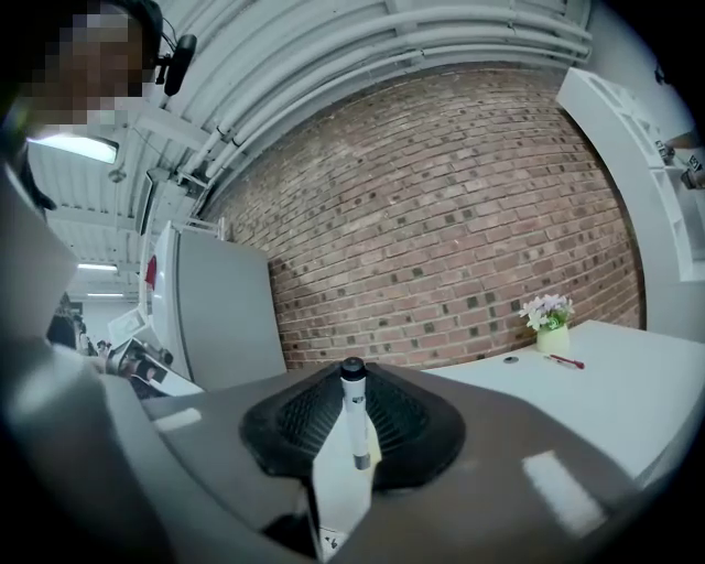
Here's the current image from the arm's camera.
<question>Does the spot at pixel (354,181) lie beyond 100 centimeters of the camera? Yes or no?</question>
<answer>no</answer>
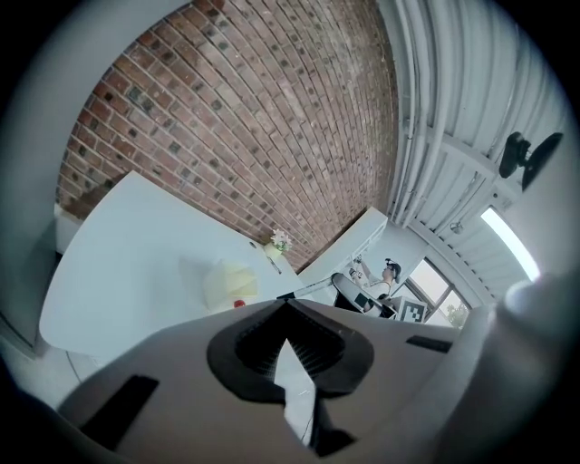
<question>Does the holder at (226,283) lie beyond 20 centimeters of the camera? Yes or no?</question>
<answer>yes</answer>
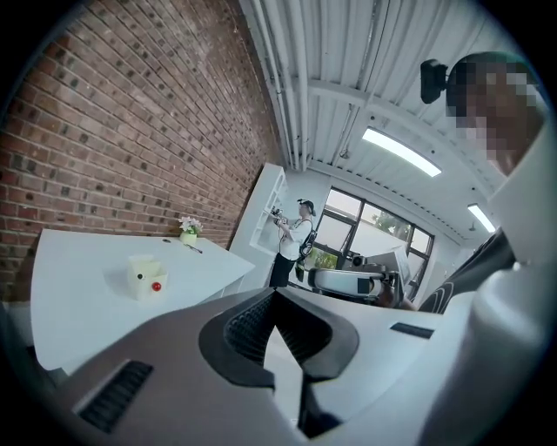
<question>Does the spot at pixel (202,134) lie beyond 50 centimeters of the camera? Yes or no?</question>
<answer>yes</answer>
